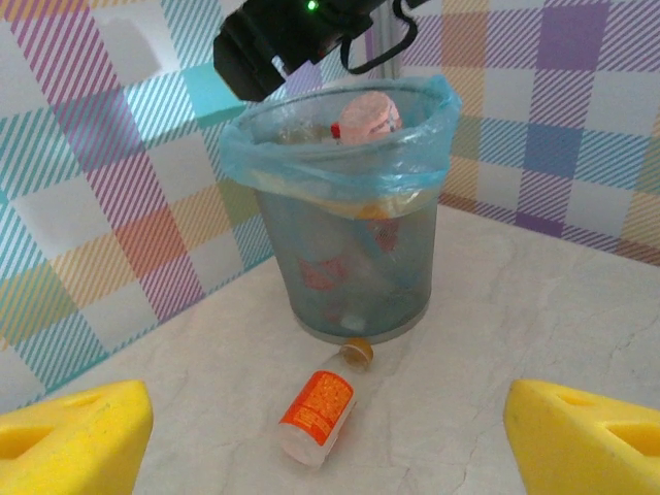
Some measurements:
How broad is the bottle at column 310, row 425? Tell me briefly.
The physical width of the bottle at column 310, row 425 comes out to 5.5 cm.
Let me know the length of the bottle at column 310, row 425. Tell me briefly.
From one end to the other, the bottle at column 310, row 425 is roughly 15.4 cm.
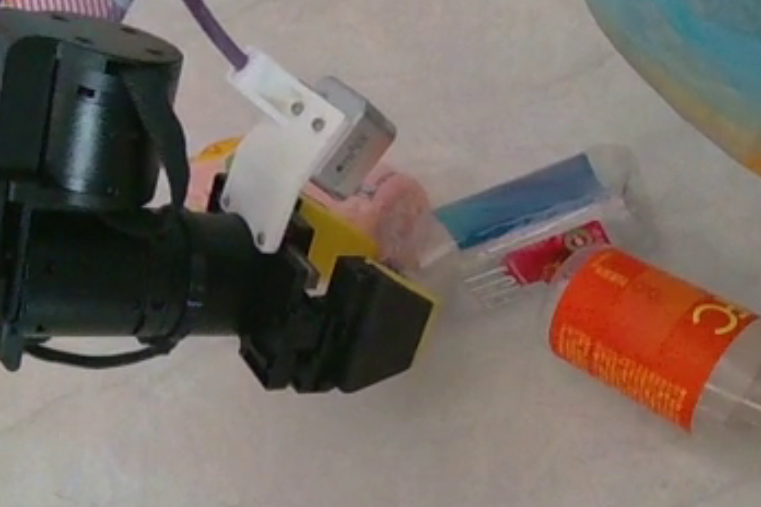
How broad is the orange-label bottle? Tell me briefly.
The physical width of the orange-label bottle comes out to 7.3 cm.
